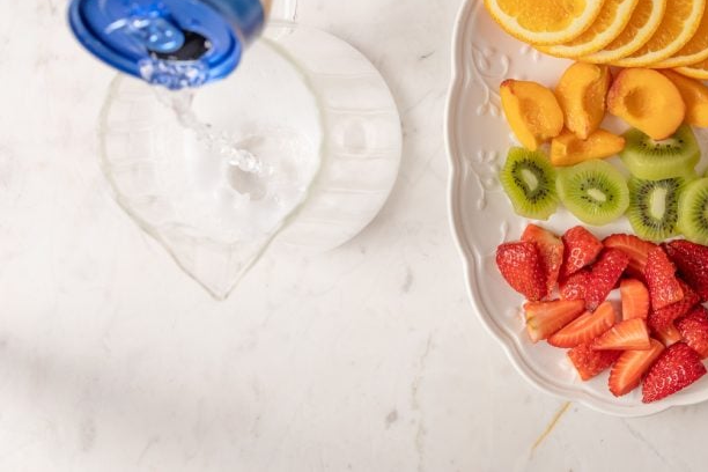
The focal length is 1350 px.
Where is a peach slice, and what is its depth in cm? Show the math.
Location: (647, 102)
Opposite edges: (614, 80), (681, 123)
Size in pixels = sqrt((681 - 614)^2 + (123 - 80)^2) = 80 px
Real size: about 4.3 cm
Distance from the camera = focal length * real size / size in pixels = 1350 * 4.3 / 80 = 72.6 cm
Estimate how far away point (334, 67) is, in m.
0.75
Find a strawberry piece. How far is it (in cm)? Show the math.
Location: (546, 252)
Opposite edges: (532, 223), (557, 284)
Size in pixels = sqrt((557 - 532)^2 + (284 - 223)^2) = 66 px
Real size: about 3.5 cm
Distance from the camera = focal length * real size / size in pixels = 1350 * 3.5 / 66 = 71.6 cm
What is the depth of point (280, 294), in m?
0.77
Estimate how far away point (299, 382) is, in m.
0.77
